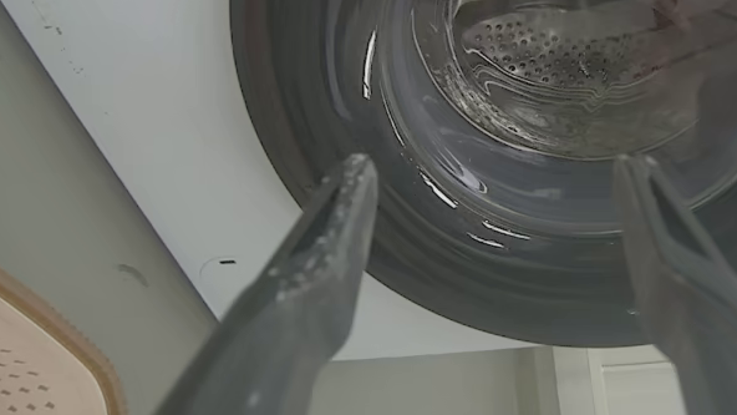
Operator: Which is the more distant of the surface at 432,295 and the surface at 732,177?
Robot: the surface at 432,295
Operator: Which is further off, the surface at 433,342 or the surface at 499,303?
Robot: the surface at 433,342
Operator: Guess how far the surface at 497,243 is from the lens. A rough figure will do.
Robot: 52 cm
